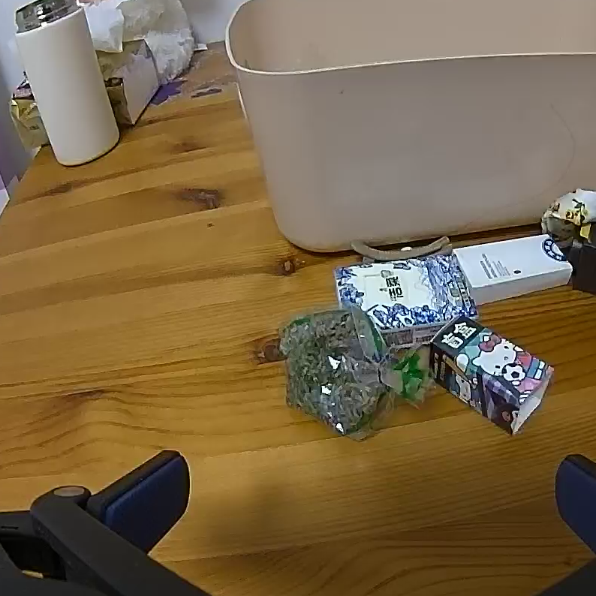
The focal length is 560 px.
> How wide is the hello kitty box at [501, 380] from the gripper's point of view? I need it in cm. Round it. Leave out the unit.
3
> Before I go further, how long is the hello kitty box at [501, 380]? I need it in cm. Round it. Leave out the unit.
5
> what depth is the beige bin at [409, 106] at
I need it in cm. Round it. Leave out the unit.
24
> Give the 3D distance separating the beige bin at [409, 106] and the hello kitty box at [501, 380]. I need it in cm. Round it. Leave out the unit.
13
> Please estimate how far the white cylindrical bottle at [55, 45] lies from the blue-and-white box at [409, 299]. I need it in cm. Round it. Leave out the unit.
35
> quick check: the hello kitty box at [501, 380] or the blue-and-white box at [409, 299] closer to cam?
hello kitty box
